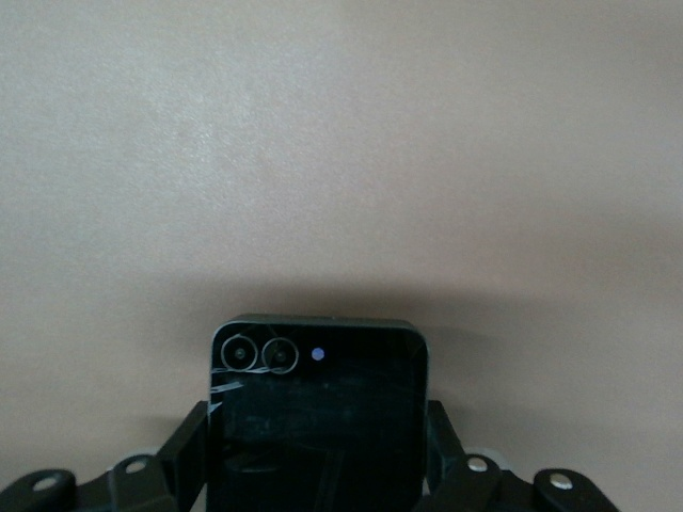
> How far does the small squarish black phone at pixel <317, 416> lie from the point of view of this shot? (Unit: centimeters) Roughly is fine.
13 cm
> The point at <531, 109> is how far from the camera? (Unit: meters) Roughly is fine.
0.17 m
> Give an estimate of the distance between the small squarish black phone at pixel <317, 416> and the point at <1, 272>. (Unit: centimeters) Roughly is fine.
13 cm
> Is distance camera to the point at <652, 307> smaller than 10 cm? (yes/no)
No
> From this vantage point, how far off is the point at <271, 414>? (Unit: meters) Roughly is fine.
0.13 m
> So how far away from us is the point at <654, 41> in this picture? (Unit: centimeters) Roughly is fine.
17 cm
